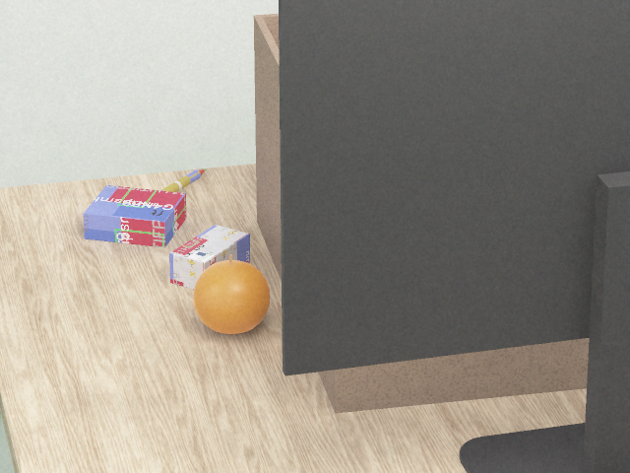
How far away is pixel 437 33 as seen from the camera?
1795 millimetres

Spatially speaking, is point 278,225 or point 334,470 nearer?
point 334,470

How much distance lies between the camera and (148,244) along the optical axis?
2417mm

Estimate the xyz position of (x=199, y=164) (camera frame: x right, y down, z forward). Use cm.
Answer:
(-13.7, -8.6, 291.1)

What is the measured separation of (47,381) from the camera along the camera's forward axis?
2167mm

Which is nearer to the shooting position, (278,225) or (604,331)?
(604,331)

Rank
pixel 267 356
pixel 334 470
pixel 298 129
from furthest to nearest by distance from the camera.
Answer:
pixel 267 356, pixel 334 470, pixel 298 129

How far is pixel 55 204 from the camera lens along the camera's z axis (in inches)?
98.79

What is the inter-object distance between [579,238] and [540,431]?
0.761 ft

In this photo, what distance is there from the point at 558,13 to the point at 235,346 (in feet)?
1.808

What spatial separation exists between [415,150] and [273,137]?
0.504m

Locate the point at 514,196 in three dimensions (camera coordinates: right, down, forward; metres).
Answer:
(0.152, -0.030, 1.868)

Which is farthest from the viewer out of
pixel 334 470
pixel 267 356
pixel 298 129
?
pixel 267 356

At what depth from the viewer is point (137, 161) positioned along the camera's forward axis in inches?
113.82

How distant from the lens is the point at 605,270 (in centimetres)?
188.4

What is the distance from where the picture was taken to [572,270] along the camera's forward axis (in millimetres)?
1908

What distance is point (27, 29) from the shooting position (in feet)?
9.160

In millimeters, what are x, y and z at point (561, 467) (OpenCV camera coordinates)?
(202, 189, 2010)

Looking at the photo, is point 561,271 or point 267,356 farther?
point 267,356

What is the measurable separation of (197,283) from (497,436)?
1.110ft

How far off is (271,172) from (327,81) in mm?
567

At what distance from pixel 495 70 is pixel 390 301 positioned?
0.197 m

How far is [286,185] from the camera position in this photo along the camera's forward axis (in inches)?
71.48
